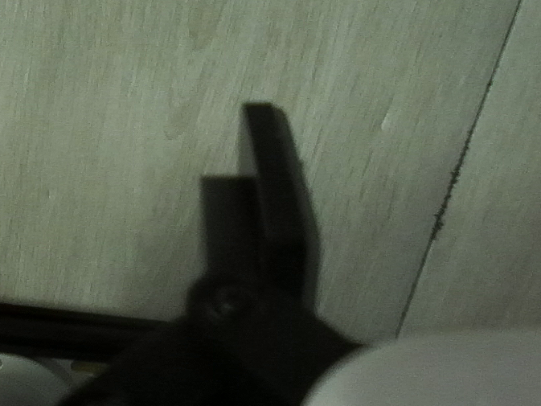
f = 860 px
### Could you estimate how far pixel (481, 30) is from the camera?
A) 891 mm
B) 476 mm
B

### In this picture, how far from the camera is pixel (196, 386)?
A) 104 mm
B) 165 mm
A

### what is distance of pixel (92, 340) to the camera
A) 256 mm
B) 997 mm
C) 505 mm
C

### distance camera pixel (325, 173)
A) 253 mm
B) 355 mm
C) 497 mm
C

